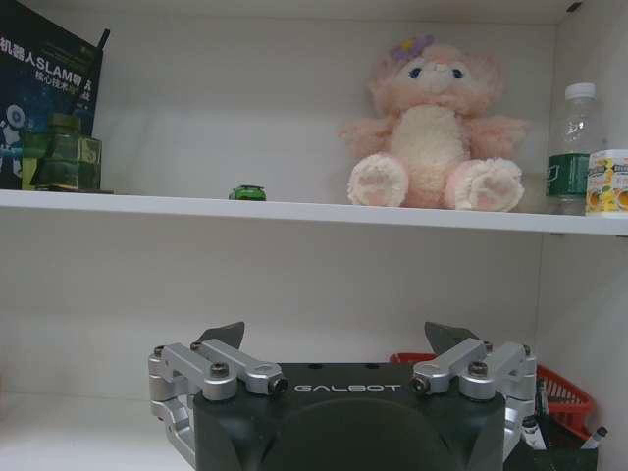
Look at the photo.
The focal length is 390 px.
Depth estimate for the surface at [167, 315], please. The surface at [167, 315] appears at a camera distance of 26.3 inches.
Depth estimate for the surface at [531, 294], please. Looking through the camera, the surface at [531, 294] is about 25.3 inches away.
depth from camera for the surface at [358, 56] The surface at [358, 56] has a depth from the camera of 25.1 inches.
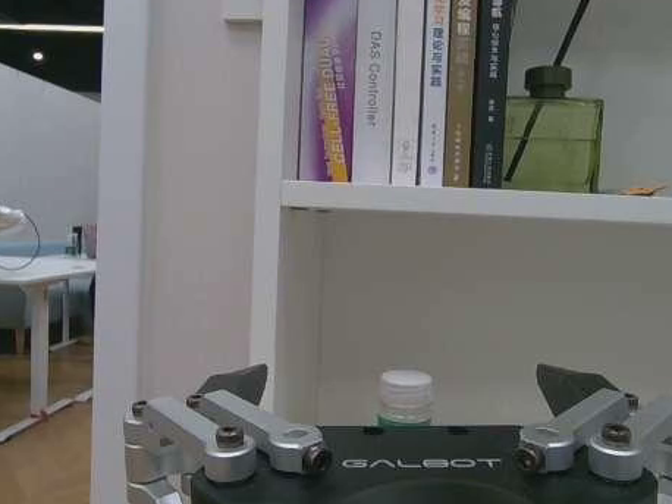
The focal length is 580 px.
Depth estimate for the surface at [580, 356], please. The surface at [580, 356] appears at a camera distance of 24.4 inches.
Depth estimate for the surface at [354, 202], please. Looking through the camera, the surface at [354, 202] is about 16.1 inches away.
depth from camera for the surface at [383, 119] The surface at [383, 119] has a depth from the camera of 17.7 inches.
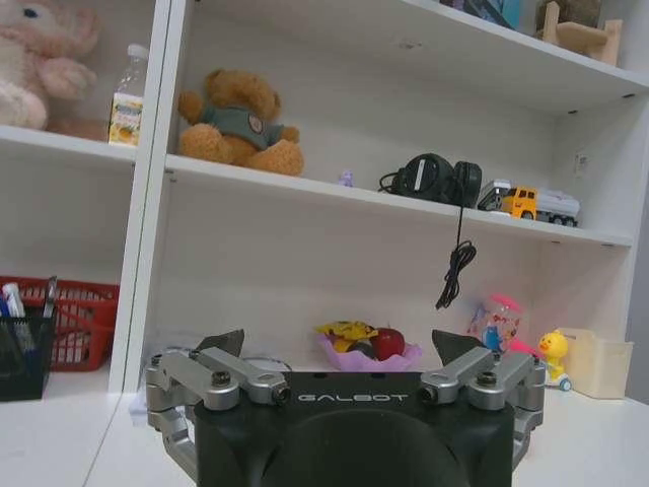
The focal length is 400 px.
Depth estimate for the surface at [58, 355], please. The surface at [58, 355] appears at a camera distance of 23.3 inches.
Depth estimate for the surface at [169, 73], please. Looking through the camera, the surface at [169, 73] is about 21.7 inches away.
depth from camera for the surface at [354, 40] The surface at [354, 40] has a depth from the camera of 31.6 inches.
